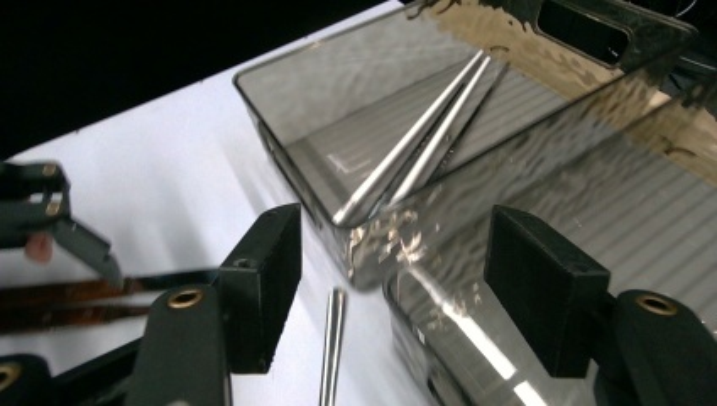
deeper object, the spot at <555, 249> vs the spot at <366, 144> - the spot at <366, 144>
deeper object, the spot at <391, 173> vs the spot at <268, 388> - the spot at <391, 173>
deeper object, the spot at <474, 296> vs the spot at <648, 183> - the spot at <648, 183>
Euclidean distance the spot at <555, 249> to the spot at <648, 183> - 235mm
